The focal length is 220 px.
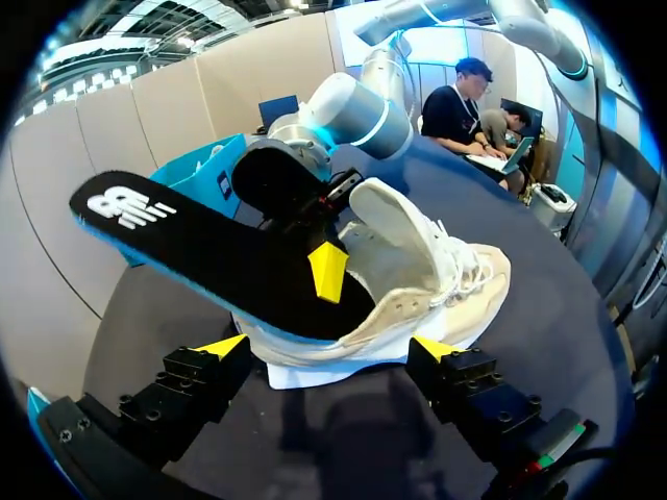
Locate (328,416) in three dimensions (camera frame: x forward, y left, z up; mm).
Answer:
(162, 2, -146)

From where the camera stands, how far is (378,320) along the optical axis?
0.426ft

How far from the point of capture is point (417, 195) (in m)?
0.407

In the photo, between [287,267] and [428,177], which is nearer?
[287,267]

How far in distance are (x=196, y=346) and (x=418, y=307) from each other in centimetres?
26.1

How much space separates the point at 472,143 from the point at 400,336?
4.983 ft

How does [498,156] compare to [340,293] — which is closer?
[340,293]

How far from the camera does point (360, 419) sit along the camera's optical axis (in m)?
0.156

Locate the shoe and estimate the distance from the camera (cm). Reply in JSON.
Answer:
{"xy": [439, 260], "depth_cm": 13.1}

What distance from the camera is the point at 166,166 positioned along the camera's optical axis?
0.538 m

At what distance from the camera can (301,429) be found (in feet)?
0.502

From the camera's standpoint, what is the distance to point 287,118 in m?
0.314

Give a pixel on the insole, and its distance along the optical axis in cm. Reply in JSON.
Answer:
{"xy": [188, 234], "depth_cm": 9.2}

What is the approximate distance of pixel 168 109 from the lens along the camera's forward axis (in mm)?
1491

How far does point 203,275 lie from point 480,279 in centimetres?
20.3

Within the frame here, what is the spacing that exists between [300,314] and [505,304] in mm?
253

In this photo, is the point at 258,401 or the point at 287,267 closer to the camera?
the point at 287,267

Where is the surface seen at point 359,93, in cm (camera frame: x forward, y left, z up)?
(25.5, -4.0, 23.5)

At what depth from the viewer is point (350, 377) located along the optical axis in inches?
7.39
